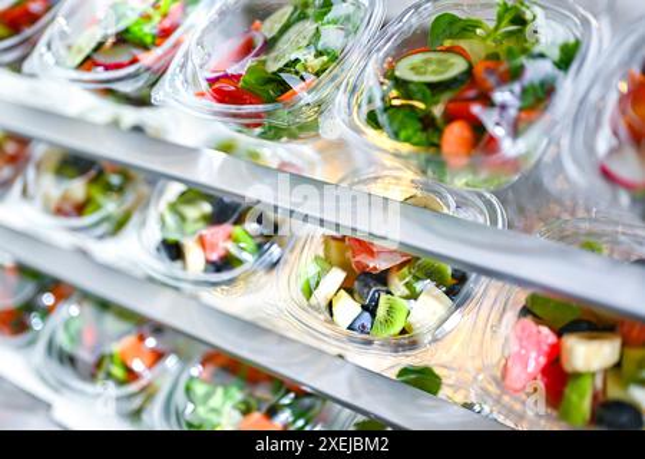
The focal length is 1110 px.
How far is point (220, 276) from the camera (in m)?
0.78
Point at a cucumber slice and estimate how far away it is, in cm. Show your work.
Pixel: (430, 66)
Edge pixels: (394, 71), (469, 63)
Apparent size = sqrt((469 - 394)**2 + (71 - 63)**2) = 75 px
Real size ~ 4.1 cm
Distance = focal length * real size / apparent size = 1110 * 4.1 / 75 = 60.7 cm
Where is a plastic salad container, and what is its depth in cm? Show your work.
Pixel: (383, 277)
Edge pixels: (300, 326), (500, 208)
Apparent size = sqrt((500 - 300)**2 + (326 - 208)**2) = 232 px
Real size ~ 14.1 cm
Distance = focal length * real size / apparent size = 1110 * 14.1 / 232 = 67.5 cm
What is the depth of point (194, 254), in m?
0.80
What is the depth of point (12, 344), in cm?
96.1
